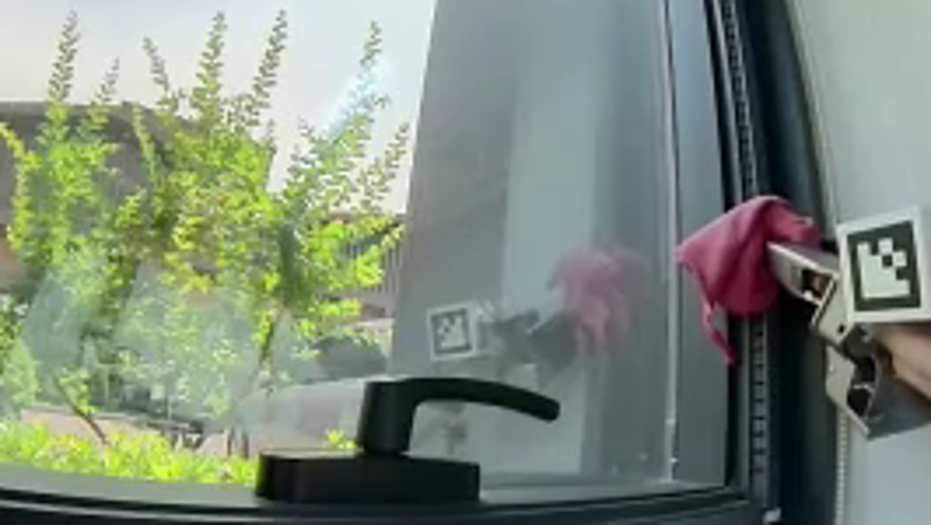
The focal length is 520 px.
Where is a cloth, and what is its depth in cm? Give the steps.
Location: (736, 253)
Opposite edges: (695, 235), (776, 296)
Apparent size = sqrt((776 - 695)^2 + (296 - 235)^2) = 101 px
Actual size ≈ 9.1 cm
Distance = focal length * actual size / apparent size = 520 * 9.1 / 101 = 46.9 cm
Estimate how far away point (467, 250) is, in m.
0.406
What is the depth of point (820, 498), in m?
0.404
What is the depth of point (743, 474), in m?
0.421
